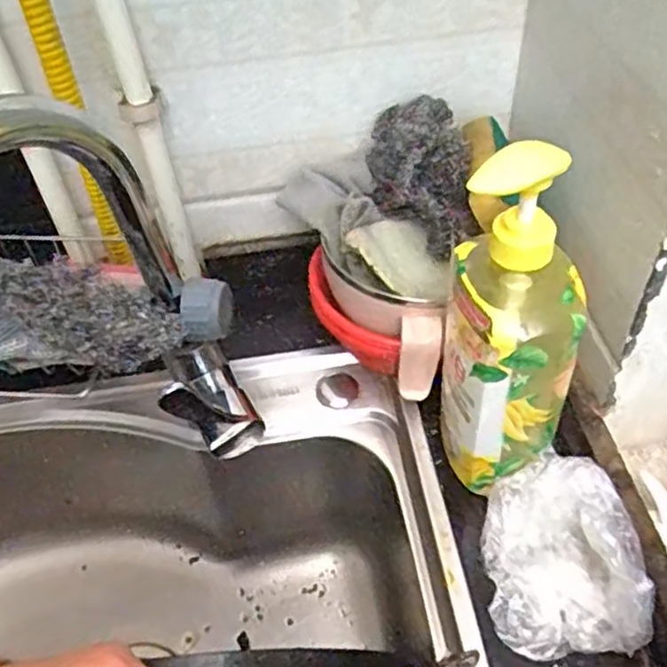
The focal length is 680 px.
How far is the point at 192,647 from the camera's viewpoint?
64.8cm

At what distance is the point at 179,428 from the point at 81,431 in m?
0.102

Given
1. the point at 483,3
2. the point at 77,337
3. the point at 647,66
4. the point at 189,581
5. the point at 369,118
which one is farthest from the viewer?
the point at 189,581

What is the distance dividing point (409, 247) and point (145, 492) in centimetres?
37.1

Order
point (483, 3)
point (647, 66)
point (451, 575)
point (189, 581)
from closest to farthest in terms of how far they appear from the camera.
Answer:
point (647, 66) → point (451, 575) → point (483, 3) → point (189, 581)

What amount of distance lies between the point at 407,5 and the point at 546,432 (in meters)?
0.331

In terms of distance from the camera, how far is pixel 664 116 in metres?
0.359

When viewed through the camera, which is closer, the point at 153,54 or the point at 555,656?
the point at 555,656

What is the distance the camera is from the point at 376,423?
577 millimetres

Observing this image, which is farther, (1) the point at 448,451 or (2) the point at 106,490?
(2) the point at 106,490

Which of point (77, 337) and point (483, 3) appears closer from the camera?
point (77, 337)

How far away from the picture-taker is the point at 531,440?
1.528 ft

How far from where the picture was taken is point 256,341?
69.6 centimetres

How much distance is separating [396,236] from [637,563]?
0.987 ft

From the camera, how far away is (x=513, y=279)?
1.307ft

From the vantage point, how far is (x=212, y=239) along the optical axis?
642 mm

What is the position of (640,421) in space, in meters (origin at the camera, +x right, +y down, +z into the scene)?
(0.233, 0.067, 0.518)

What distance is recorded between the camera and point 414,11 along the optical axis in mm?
520

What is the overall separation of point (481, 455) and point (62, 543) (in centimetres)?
46.1

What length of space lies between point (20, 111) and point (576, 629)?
1.431ft

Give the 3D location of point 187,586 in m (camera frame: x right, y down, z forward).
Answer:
(-0.147, 0.255, 0.686)

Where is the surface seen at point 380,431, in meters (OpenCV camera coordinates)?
(0.039, 0.083, 0.575)

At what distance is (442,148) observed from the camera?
1.774ft
